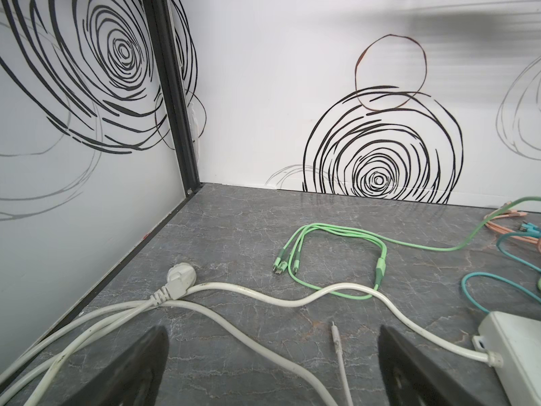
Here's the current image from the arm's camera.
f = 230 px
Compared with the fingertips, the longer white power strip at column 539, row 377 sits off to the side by 21 cm to the right.
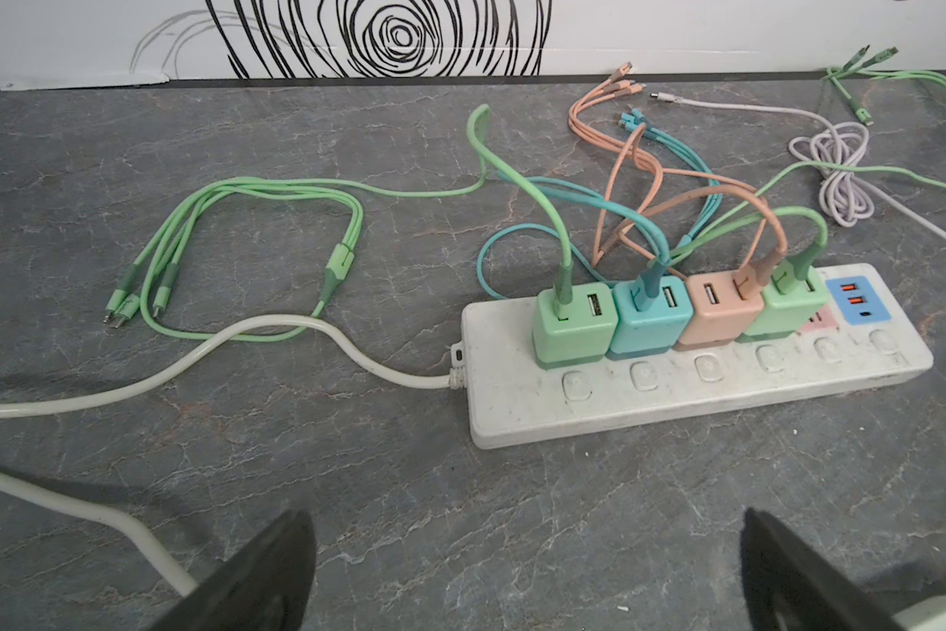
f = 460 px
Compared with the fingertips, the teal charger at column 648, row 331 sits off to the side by 7 cm to the right.
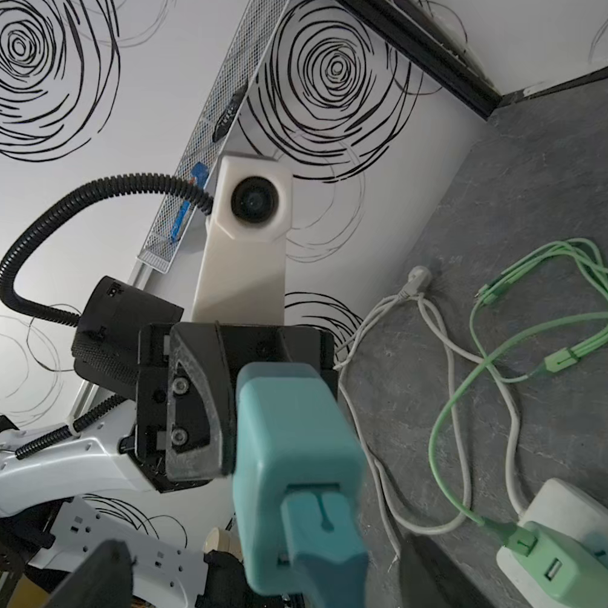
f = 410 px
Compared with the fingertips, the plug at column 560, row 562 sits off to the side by 17 cm to the right.
